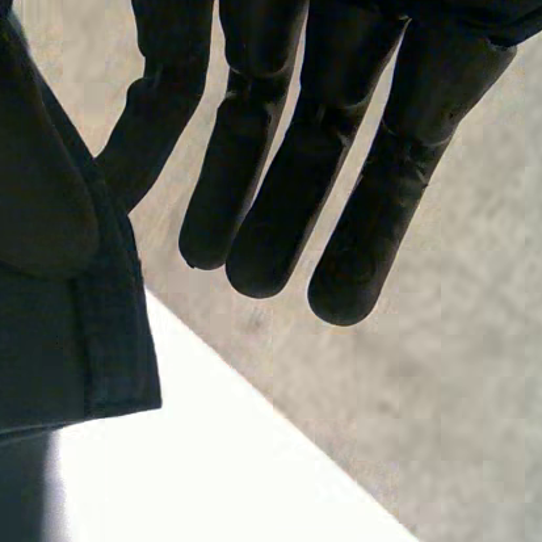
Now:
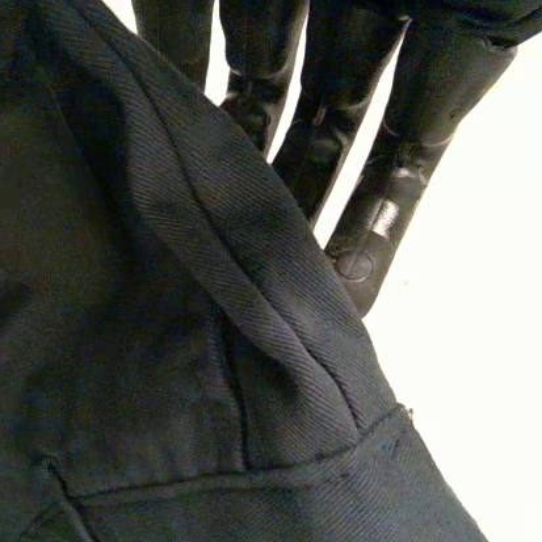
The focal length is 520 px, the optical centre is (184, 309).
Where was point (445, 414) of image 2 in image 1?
[310, 339]
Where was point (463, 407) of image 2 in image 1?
[322, 330]
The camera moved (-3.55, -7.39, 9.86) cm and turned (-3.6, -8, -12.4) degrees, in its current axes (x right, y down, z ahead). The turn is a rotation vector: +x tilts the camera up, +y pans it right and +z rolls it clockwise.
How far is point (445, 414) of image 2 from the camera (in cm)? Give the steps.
In image 1: (310, 339)
Lens distortion: small
Corrected for the turn = (310, 339) rotated by (3.6, 8, 12.4) degrees = (383, 343)
Disparity in y = 343 - 414 = -71 px
Pixels from centre = 343 - 309 = 34 px
Depth = (focal length * move down - pixels from centre * move ahead) / disparity = (520 * (-7.39) - 34 * 9.86) / (-71) = (-3842.8 - 335.24) / (-71) = -4178.04 / (-71) = 58.8 cm
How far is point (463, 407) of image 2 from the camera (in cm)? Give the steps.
In image 1: (322, 330)
Lens distortion: small
Corrected for the turn = (322, 330) rotated by (3.6, 8, 12.4) degrees = (398, 336)
Disparity in y = 336 - 407 = -71 px
Pixels from centre = 336 - 309 = 27 px
Depth = (focal length * move down - pixels from centre * move ahead) / disparity = (520 * (-7.39) - 27 * 9.86) / (-71) = (-3842.8 - 266.22) / (-71) = -4109.02 / (-71) = 57.9 cm
